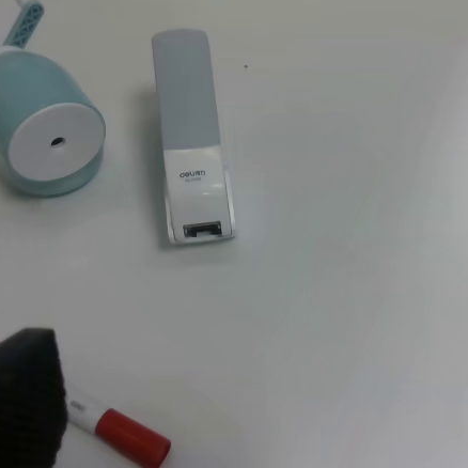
[request] Estimate the actual length of the stapler @ x=190, y=133. (Unit: cm)
[reply] 14.2 cm
